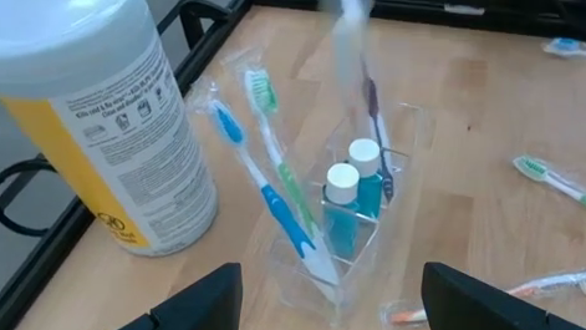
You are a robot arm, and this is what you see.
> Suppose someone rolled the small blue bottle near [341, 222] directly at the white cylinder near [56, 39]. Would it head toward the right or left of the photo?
left
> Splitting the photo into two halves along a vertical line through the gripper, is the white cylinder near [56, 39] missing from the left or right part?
right
